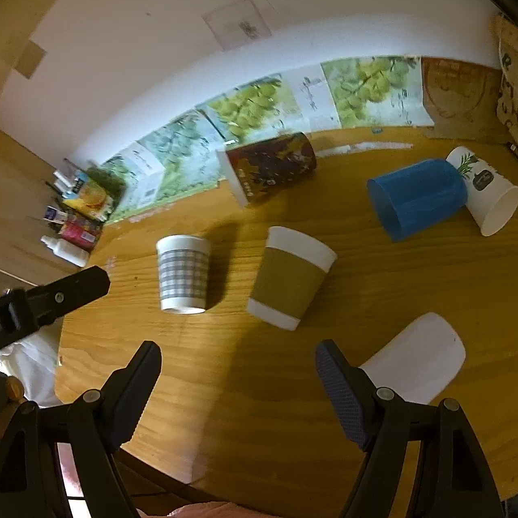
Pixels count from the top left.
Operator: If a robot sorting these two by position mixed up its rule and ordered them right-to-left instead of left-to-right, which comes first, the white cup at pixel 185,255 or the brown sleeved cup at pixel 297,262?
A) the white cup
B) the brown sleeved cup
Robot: B) the brown sleeved cup
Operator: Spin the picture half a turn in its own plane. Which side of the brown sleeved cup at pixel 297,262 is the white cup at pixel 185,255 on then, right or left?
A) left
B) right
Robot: B) right
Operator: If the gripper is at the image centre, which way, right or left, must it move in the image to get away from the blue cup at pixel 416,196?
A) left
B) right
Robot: A) left
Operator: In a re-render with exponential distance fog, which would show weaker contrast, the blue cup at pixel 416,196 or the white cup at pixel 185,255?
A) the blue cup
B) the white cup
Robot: B) the white cup
